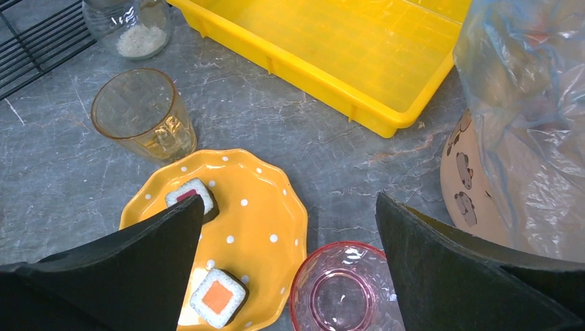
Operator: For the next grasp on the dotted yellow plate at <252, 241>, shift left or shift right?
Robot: For the dotted yellow plate at <252, 241>, it's left.
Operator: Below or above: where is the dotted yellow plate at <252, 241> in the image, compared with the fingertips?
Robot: The dotted yellow plate at <252, 241> appears below the fingertips in the image.
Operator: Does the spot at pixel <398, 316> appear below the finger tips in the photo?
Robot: Yes.
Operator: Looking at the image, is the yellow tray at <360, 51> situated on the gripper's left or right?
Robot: Right.
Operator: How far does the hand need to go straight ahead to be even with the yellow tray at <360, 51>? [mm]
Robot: Estimated 295 millimetres.
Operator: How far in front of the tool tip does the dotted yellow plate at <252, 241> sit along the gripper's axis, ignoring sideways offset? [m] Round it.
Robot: That'd be 0.05 metres.
